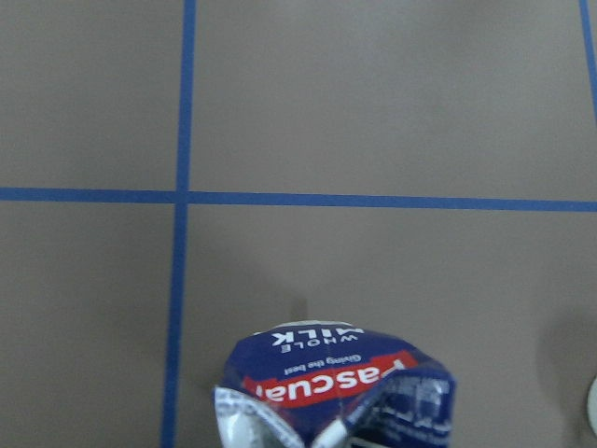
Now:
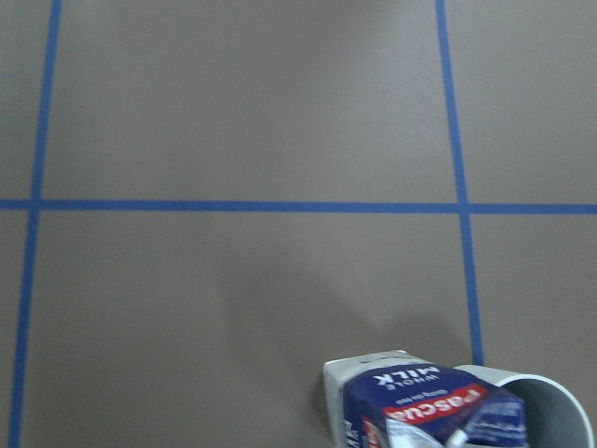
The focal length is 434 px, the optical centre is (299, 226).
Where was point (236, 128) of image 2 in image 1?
[374, 110]
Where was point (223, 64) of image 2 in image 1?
[357, 37]
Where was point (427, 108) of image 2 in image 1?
[564, 101]
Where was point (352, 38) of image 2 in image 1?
[489, 19]
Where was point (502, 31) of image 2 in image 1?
out of view
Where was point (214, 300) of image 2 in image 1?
[360, 302]
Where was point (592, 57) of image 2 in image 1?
out of view
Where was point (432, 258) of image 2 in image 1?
[572, 258]
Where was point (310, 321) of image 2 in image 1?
[458, 325]
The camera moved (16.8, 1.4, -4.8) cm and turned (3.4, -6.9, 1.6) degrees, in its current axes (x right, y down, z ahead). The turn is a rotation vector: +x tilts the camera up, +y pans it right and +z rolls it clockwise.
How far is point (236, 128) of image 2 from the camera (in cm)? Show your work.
Same point in image 1: (374, 110)
Lens distortion: small
With the camera's turn undone = (374, 110) rotated by (-3.4, 6.9, -1.6) degrees = (425, 132)
Disparity in x = 425 − 236 = 189 px
Pixels from centre = 425 − 299 = 126 px
Depth = (focal length × move right − pixels from centre × move ahead) ÷ disparity = (434 × 16.8 − 126 × (-4.8)) ÷ 189 = (7291.2 − (-604.8)) ÷ 189 = 7896 ÷ 189 = 41.8 cm
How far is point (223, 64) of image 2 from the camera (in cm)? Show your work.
Same point in image 1: (357, 37)
Lens distortion: small
With the camera's turn undone = (357, 37) rotated by (-3.4, 6.9, -1.6) degrees = (404, 61)
Disparity in x = 404 − 223 = 181 px
Pixels from centre = 404 − 299 = 105 px
Depth = (focal length × move right − pixels from centre × move ahead) ÷ disparity = (434 × 16.8 − 105 × (-4.8)) ÷ 181 = (7291.2 − (-504)) ÷ 181 = 7795.2 ÷ 181 = 43.1 cm
